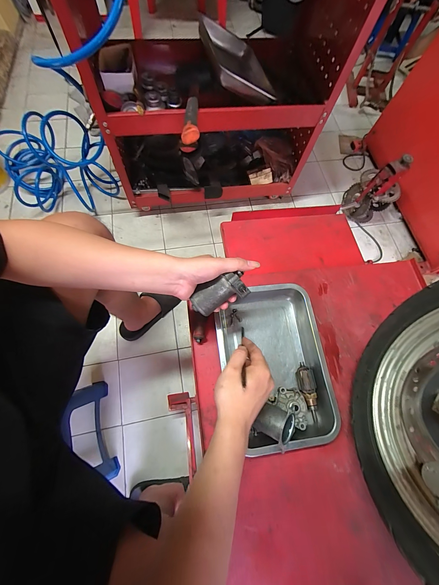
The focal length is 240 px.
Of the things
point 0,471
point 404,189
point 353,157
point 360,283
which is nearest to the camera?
point 0,471

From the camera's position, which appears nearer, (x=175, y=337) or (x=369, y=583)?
(x=369, y=583)

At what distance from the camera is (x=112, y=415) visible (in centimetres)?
73.0

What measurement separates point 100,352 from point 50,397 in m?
0.372

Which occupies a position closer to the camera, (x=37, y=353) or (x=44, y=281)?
(x=44, y=281)

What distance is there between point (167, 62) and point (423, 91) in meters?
0.973

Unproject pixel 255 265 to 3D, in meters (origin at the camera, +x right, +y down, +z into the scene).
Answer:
(0.058, -0.044, 0.382)

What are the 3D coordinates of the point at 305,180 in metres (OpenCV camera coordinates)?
(0.407, -0.528, 1.114)

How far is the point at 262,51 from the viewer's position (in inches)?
31.42

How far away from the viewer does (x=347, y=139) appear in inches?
48.41

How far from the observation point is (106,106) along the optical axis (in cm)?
62.0

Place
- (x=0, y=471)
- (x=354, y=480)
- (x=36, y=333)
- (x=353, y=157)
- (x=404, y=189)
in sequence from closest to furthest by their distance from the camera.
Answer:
(x=0, y=471) < (x=36, y=333) < (x=354, y=480) < (x=404, y=189) < (x=353, y=157)

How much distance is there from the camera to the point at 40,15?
53.15 inches

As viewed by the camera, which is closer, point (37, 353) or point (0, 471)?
point (0, 471)

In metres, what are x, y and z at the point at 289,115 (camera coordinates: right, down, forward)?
(0.204, -0.520, 0.694)

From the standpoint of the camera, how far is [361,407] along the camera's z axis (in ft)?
1.444

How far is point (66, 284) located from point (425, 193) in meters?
1.344

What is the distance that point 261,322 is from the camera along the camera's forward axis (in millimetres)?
532

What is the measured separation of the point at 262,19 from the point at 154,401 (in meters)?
2.410

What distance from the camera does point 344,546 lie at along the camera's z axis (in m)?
0.410

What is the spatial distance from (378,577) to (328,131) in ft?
5.276

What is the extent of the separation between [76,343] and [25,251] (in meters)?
0.208

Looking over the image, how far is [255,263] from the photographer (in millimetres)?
382
